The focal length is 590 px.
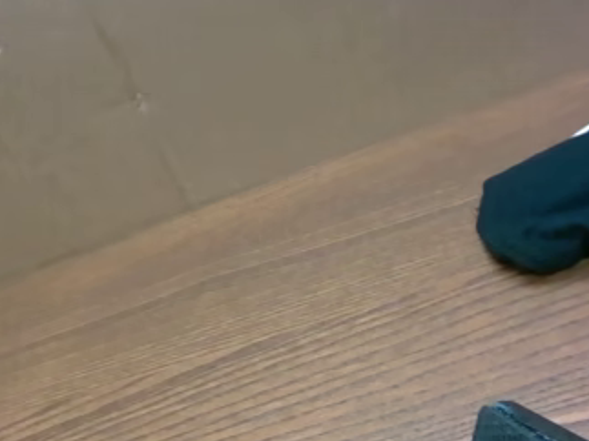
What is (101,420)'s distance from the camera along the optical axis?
0.392 metres

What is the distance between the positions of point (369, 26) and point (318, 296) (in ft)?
0.924

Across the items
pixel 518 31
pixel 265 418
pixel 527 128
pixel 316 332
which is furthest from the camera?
pixel 518 31

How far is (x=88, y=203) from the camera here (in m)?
0.626

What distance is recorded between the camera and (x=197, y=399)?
38.1cm

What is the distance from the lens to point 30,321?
0.548m

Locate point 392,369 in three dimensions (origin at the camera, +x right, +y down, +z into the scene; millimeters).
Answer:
(55, 86, 355)

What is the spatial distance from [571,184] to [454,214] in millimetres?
79

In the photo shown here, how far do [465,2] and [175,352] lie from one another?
16.37 inches

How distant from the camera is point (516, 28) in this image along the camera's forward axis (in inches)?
23.61

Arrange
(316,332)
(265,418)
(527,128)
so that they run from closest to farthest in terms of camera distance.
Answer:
(265,418) → (316,332) → (527,128)

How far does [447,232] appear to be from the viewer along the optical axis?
45.5cm

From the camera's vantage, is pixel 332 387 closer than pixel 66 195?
Yes

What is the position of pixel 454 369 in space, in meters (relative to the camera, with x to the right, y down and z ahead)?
(0.085, 0.081, 0.341)

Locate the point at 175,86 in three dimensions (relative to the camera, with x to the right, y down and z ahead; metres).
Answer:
(-0.118, -0.133, 0.578)

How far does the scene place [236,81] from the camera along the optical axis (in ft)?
1.915

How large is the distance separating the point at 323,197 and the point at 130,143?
208 millimetres

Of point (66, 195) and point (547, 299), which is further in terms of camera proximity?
point (66, 195)

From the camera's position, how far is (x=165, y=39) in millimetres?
554

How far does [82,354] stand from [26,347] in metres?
0.080

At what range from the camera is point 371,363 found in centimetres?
36.4

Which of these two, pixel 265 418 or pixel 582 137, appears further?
pixel 582 137

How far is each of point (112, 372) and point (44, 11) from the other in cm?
33.9
